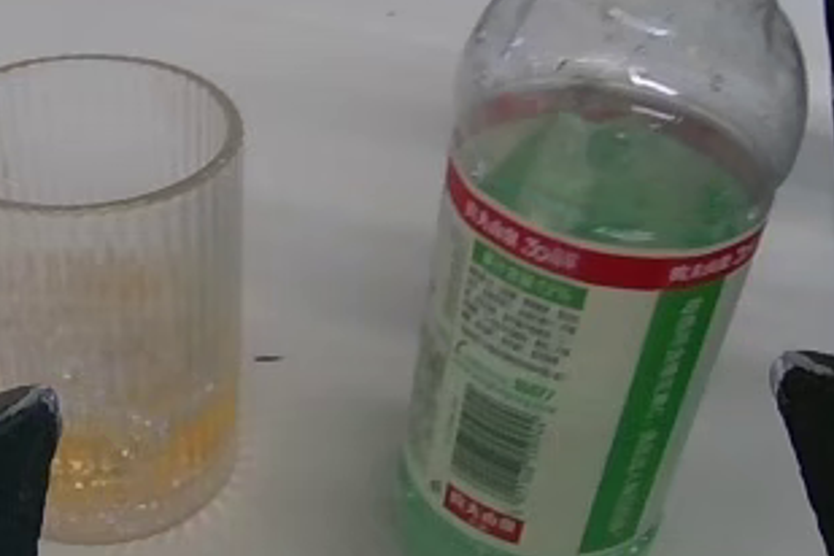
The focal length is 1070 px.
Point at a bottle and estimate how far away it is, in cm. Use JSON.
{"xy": [630, 120], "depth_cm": 18.4}
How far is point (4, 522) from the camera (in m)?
0.084
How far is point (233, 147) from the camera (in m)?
0.219
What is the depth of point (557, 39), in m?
0.183
